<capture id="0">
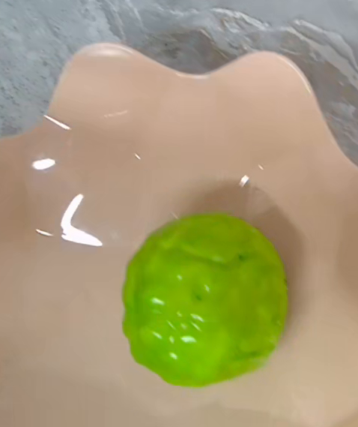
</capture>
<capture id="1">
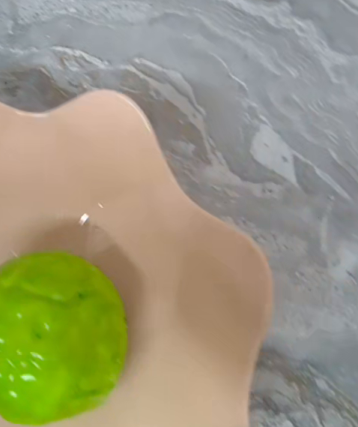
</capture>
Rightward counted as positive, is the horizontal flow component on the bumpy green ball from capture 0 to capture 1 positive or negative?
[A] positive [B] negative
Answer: [B] negative
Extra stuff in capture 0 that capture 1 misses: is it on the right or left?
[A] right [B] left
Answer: [B] left
